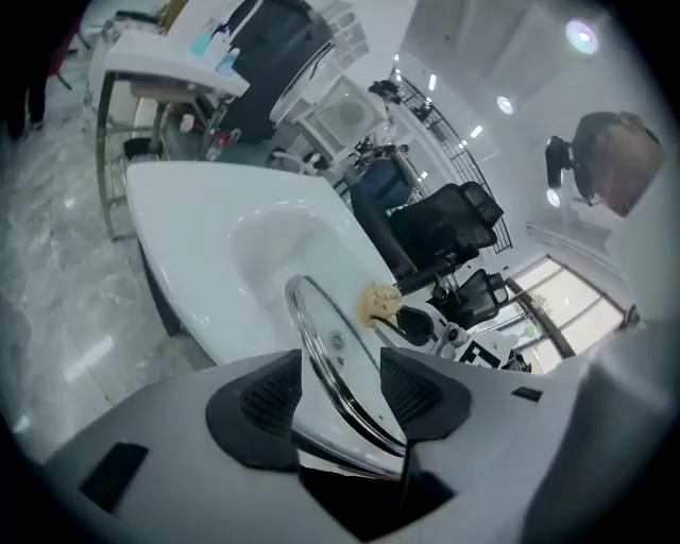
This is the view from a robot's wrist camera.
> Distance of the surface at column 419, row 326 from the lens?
It's about 24.0 centimeters away.
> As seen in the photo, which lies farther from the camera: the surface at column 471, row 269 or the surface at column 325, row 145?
The farther one is the surface at column 471, row 269.
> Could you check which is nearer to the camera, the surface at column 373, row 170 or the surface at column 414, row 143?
The surface at column 373, row 170 is the nearer one.
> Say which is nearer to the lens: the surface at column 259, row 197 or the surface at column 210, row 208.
The surface at column 210, row 208 is the nearer one.
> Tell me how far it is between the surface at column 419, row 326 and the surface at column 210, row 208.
~32.5 centimeters
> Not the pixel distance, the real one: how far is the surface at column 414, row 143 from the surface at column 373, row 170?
About 488.9 centimeters, straight-line.
